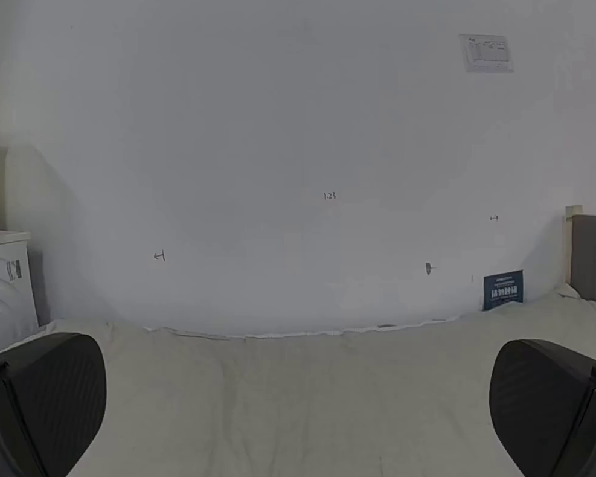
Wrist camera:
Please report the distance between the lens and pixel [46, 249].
129.3 cm
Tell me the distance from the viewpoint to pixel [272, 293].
123.5 cm
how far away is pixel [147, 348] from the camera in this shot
99.8 cm
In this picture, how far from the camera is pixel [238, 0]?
109.3 cm
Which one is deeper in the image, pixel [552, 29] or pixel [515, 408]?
pixel [552, 29]
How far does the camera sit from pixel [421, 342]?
98.8 cm
